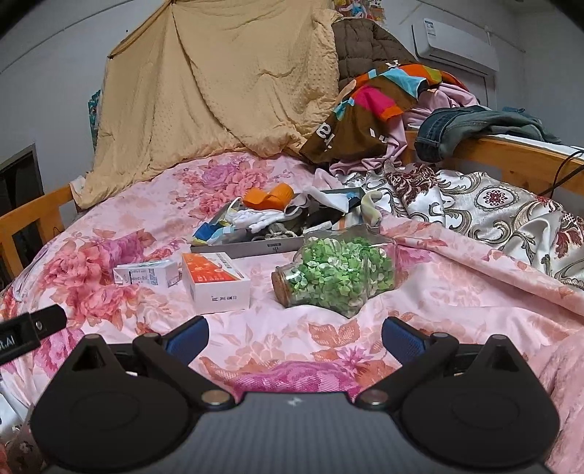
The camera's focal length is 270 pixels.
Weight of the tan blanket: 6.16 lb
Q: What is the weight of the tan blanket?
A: 6.16 lb
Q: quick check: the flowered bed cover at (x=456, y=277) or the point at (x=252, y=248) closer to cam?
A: flowered bed cover
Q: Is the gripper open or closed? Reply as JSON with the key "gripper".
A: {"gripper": "open"}
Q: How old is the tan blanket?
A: The photo can't show how old the blanket is.
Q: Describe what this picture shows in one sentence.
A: A bed with a pink floral cover holds two small cartons, a green patterned rounded object and a container of assorted items, with blankets draped behind them and a black gripper in front.
